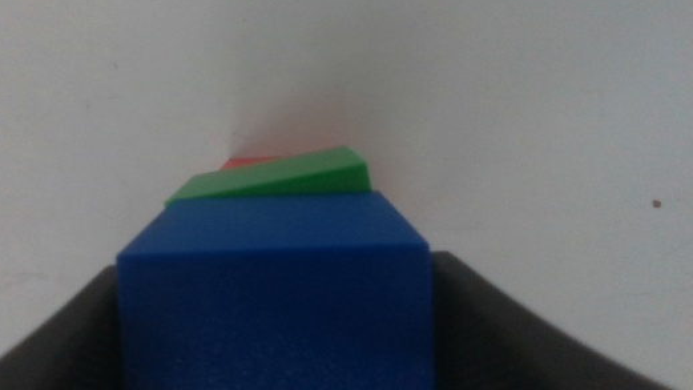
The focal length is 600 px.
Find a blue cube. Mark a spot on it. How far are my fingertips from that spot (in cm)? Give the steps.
Where the fingertips would meet: at (292, 298), depth ≈ 11.9 cm
Blue cube: at (274, 289), depth ≈ 9.9 cm
Ahead = object depth − fingertip depth = 9.9 − 11.9 = -2.0 cm
Right of the fingertips ≈ -0.4 cm
Down from the fingertips ≈ -0.6 cm
Distance = √(ahead² + right² + down²) = √((-2.0)² + (-0.4)² + (-0.6)²) = 2.1 cm
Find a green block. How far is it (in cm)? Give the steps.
Location: (327, 171)
Opposite edges: (189, 180), (365, 168)
Size in pixels = √((365 − 189)² + (180 − 168)²) = 176 px
Physical size ≈ 5.5 cm
Distance from the camera = focal length × physical size / size in pixels = 600 × 5.5 / 176 = 18.8 cm
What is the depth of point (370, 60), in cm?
22.6
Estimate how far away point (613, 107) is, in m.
0.224
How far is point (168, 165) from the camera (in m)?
0.232
